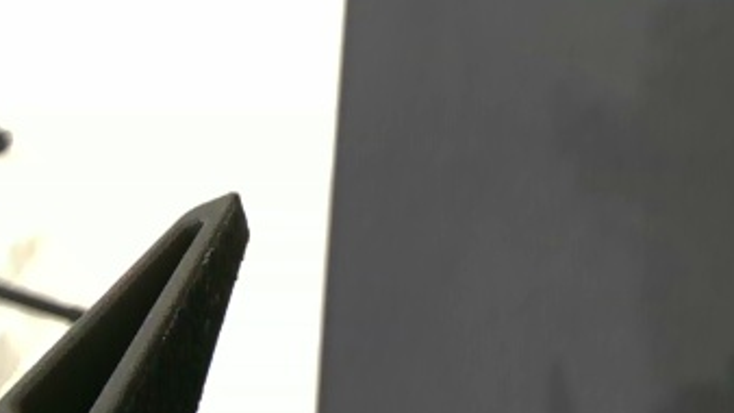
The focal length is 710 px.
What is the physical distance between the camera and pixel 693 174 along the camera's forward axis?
0.253 metres

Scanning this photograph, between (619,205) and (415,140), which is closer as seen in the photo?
(619,205)

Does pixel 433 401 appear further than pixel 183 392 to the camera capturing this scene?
Yes

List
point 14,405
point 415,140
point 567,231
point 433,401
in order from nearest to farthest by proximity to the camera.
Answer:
1. point 14,405
2. point 433,401
3. point 567,231
4. point 415,140

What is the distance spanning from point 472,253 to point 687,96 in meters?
0.109

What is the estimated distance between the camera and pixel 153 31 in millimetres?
311

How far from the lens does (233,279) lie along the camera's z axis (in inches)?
4.71

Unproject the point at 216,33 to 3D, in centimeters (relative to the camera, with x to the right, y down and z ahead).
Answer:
(-6.1, -7.2, 30.8)

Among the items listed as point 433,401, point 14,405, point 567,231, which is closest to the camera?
point 14,405

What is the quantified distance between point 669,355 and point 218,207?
0.175 metres

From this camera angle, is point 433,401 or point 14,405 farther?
point 433,401

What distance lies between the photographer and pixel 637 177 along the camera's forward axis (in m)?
0.256

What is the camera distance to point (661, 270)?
23.9 cm

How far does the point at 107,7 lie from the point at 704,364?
0.911 ft

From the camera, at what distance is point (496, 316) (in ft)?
0.784

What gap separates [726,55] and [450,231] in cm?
13.7

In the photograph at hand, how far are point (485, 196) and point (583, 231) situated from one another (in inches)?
1.50

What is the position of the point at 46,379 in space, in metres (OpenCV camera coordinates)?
(-0.036, 0.020, 0.084)

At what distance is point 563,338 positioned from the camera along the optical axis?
0.233 m

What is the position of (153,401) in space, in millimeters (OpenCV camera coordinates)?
(-25, 23, 87)

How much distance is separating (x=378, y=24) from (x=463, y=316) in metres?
0.129

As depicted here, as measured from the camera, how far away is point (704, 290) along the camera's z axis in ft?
0.768

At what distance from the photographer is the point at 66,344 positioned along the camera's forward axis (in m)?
0.088
